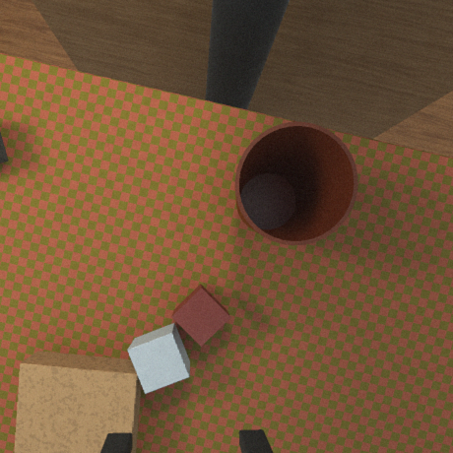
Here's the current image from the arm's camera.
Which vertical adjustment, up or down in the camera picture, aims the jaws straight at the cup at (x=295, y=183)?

up

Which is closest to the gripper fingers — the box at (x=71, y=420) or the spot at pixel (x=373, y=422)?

the box at (x=71, y=420)

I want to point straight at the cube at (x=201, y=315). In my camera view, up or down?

up

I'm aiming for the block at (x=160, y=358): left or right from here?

left

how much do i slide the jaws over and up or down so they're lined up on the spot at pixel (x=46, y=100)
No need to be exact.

136 mm to the left / 228 mm up

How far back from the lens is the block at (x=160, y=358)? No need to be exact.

approx. 329 mm

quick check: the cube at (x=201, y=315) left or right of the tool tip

right

